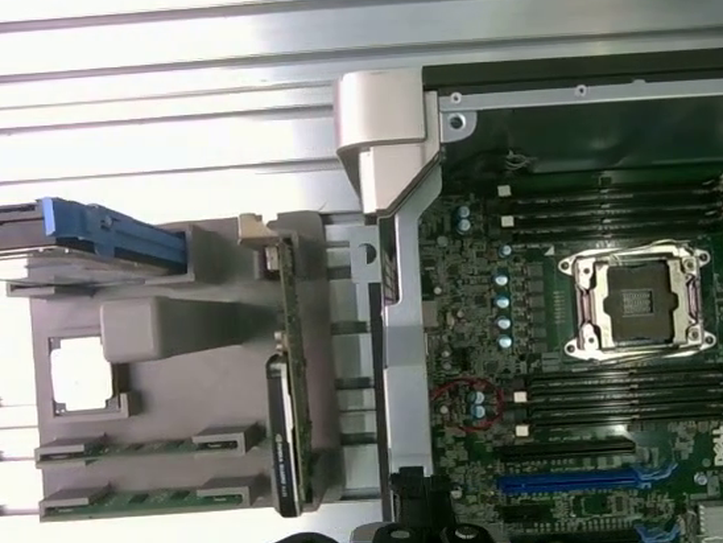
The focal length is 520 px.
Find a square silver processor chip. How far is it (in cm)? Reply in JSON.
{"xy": [637, 295], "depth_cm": 34.7}
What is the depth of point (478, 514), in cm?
35.0
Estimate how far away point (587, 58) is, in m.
0.205
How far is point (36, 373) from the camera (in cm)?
37.5
